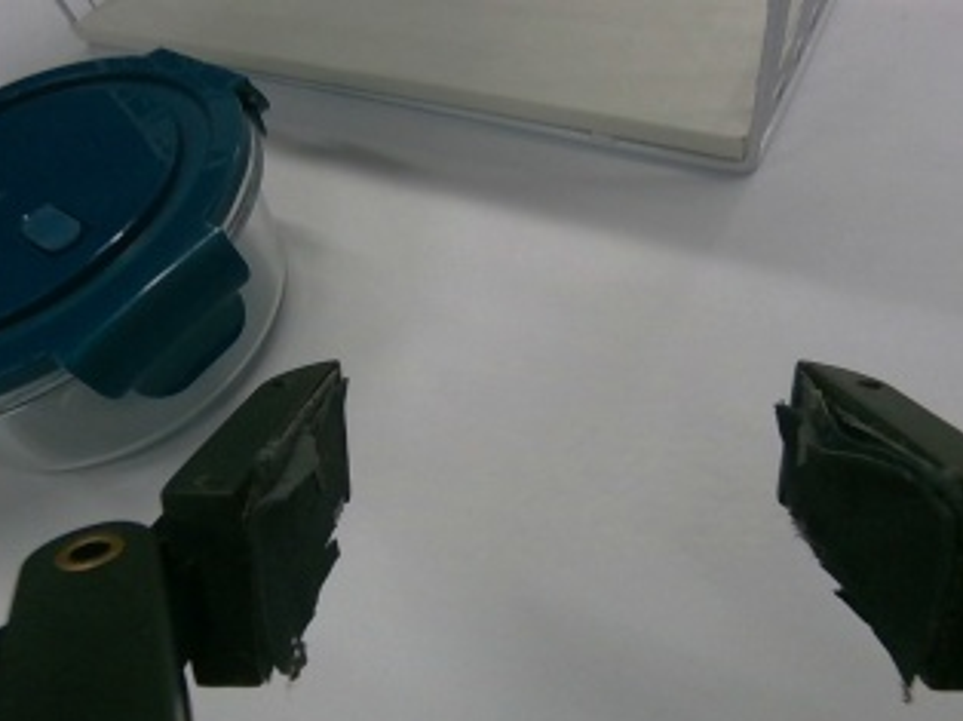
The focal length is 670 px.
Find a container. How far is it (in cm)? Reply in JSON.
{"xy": [72, 253], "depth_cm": 17.2}
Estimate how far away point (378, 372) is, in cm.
22.2
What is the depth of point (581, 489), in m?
0.188
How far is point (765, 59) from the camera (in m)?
0.219
